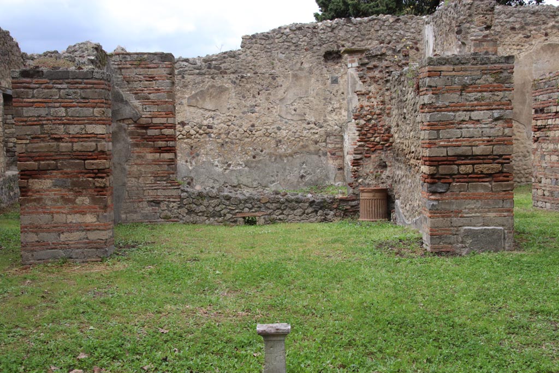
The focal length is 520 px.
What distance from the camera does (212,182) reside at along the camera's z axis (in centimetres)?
1519

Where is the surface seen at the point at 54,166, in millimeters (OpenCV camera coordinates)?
(-3016, -271, 6965)

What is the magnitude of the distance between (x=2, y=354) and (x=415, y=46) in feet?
35.9

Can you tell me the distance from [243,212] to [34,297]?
5.36 metres

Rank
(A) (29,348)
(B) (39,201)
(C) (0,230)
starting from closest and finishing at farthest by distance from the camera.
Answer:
1. (A) (29,348)
2. (B) (39,201)
3. (C) (0,230)

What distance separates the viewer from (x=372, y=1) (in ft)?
73.9

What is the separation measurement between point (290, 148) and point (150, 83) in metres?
6.19

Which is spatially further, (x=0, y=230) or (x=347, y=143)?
(x=347, y=143)

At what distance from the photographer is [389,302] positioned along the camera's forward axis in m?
5.20

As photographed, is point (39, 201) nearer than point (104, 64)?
Yes

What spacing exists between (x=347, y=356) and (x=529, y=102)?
13756 mm

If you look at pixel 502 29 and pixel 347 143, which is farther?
pixel 502 29

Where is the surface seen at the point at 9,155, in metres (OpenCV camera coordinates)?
(-7.54, -0.87, 14.47)

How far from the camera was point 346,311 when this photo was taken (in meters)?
5.05

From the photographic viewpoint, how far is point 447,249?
23.2ft

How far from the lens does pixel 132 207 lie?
10.1 m

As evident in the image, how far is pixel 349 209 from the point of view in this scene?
35.4 ft

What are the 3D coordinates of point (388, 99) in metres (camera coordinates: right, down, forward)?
(2.21, -1.76, 10.46)

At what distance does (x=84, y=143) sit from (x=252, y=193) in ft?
14.2

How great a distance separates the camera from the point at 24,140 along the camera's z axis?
693cm

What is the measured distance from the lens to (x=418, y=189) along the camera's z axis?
8328 millimetres

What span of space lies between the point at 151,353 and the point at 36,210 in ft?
11.8

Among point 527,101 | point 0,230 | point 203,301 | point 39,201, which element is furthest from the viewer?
point 527,101
